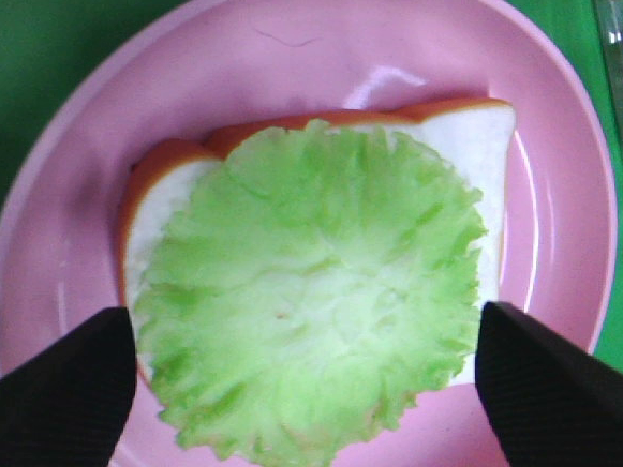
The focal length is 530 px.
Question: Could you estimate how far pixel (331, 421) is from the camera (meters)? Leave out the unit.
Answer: 0.183

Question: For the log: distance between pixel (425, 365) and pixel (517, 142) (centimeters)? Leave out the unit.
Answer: 8.7

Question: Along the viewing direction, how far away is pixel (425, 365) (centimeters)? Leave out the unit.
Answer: 19.1

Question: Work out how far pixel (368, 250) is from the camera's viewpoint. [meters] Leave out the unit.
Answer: 0.164

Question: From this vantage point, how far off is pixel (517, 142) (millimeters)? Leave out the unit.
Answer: 192

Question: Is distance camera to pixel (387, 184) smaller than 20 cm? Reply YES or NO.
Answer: YES.

